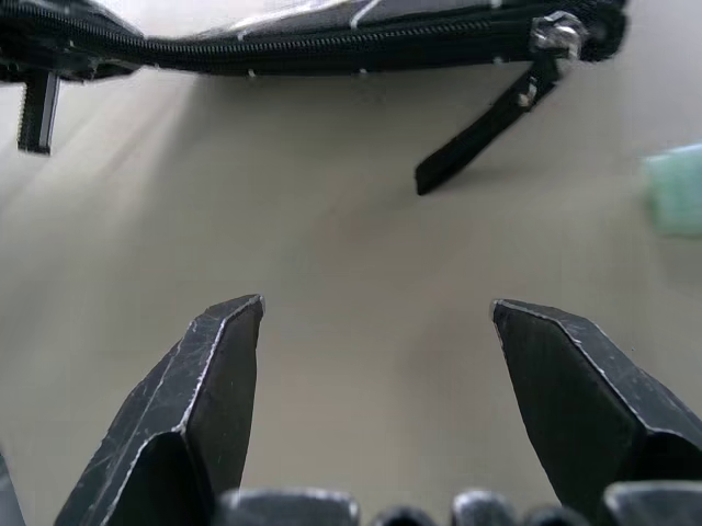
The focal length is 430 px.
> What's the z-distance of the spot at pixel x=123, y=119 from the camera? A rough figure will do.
25 cm
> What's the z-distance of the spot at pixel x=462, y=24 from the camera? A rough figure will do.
11 cm
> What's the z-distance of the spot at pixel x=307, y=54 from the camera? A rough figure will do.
13 cm
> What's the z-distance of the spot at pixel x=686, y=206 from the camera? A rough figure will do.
12 cm
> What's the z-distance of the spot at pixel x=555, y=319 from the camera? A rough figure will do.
8 cm
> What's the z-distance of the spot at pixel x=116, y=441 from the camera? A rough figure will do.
6 cm
